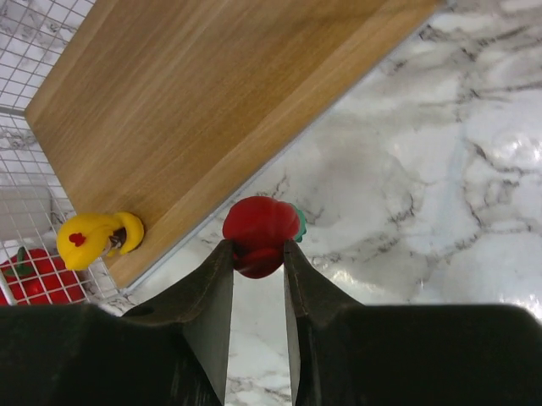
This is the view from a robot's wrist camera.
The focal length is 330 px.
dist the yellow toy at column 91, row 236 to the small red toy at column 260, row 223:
127 millimeters
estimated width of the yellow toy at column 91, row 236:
30 millimeters
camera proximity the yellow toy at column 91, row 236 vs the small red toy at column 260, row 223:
the small red toy
